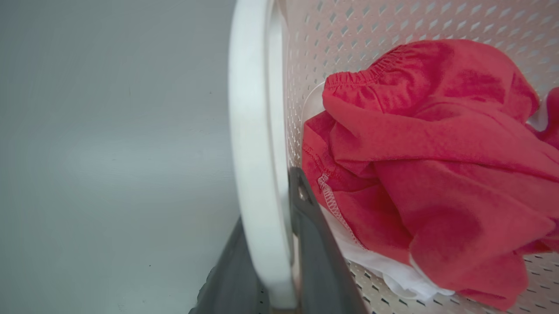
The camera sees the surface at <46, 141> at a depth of 32.2 centimetres.
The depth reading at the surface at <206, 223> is 29.6 centimetres.
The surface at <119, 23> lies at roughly 33.4 centimetres from the camera.
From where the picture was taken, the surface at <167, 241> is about 29.5 centimetres away.
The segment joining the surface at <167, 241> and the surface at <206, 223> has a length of 6.1 centimetres.
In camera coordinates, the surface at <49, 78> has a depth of 32.6 centimetres.
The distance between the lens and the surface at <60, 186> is 31.8 centimetres.
